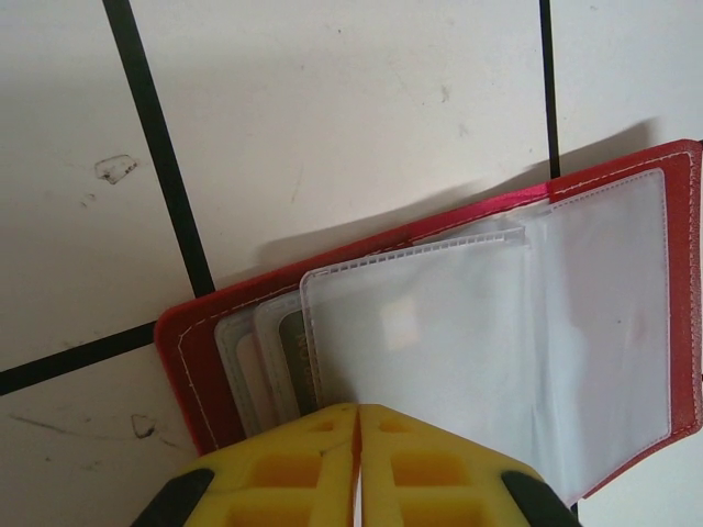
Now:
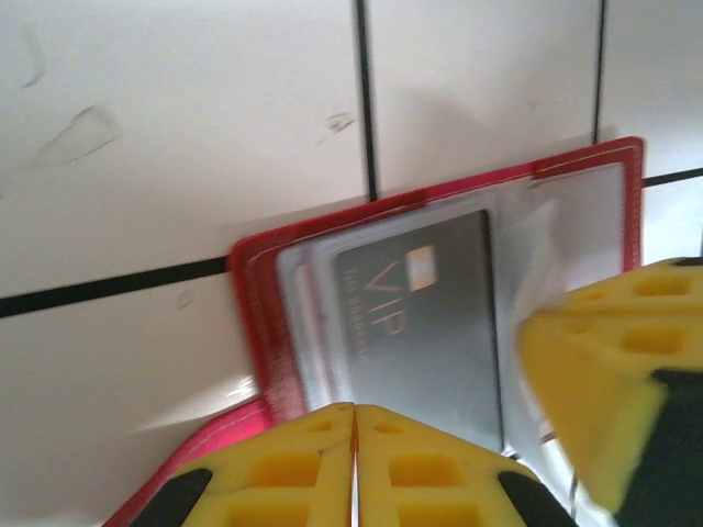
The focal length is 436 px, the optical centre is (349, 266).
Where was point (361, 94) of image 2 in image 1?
[144, 124]
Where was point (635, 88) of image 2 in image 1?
[606, 45]
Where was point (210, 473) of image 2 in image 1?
on the gripper
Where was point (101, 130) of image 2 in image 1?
out of view
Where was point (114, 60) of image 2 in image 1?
out of view
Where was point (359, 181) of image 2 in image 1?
[167, 246]
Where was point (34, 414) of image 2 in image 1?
out of view
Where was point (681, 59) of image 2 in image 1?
out of view
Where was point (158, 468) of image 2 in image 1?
out of view
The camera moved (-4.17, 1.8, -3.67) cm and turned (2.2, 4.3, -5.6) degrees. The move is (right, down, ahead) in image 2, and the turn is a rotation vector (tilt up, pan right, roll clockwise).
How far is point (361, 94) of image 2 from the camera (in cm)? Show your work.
Match in image 1: (144, 124)
Lens distortion: small
Without the rotation = (144, 124) rotated by (-2.2, -4.3, 5.6) degrees = (120, 116)
Disparity in x = 120 - 361 = -241 px
Pixels from centre = 120 - 349 = -229 px
Depth = (focal length * move right - pixels from centre * move ahead) / disparity = (436 * (-4.17) - (-229) * (-3.67)) / (-241) = (-1818.12 - 840.43) / (-241) = -2658.55 / (-241) = 11.0 cm
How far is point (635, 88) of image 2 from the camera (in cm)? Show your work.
Match in image 1: (606, 45)
Lens distortion: small
Without the rotation = (606, 45) rotated by (-2.2, -4.3, 5.6) degrees = (578, 97)
Disparity in x = 578 - 635 = -57 px
Pixels from centre = 578 - 349 = 229 px
Depth = (focal length * move right - pixels from centre * move ahead) / disparity = (436 * (-4.17) - 229 * (-3.67)) / (-57) = (-1818.12 - (-840.43)) / (-57) = -977.69 / (-57) = 17.2 cm
